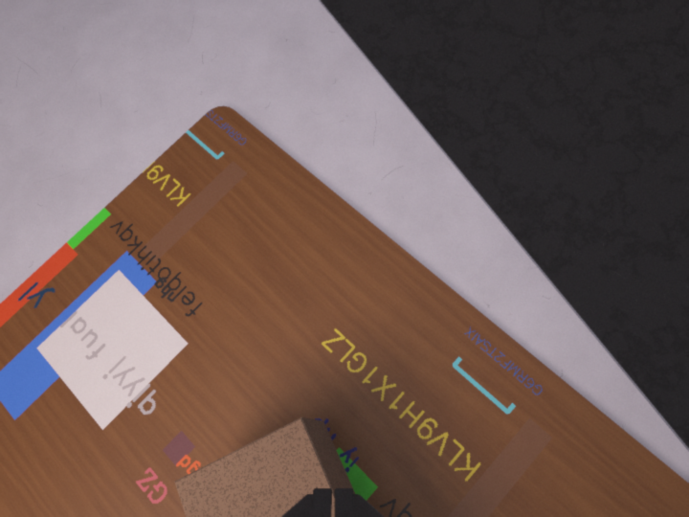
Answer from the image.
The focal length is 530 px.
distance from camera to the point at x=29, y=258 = 398 mm
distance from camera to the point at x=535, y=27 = 1181 mm
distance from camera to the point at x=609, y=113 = 1092 mm
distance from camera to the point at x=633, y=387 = 321 mm
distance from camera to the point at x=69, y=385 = 360 mm
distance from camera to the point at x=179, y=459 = 336 mm
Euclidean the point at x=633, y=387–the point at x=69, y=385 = 367 mm
